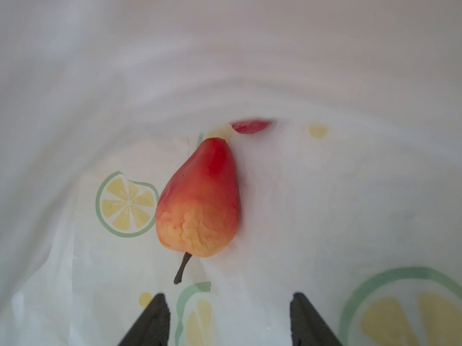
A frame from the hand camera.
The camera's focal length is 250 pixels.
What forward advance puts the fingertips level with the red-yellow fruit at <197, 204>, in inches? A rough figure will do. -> 2
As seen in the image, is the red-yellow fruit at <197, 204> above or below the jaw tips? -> above
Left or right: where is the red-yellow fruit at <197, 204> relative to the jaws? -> left
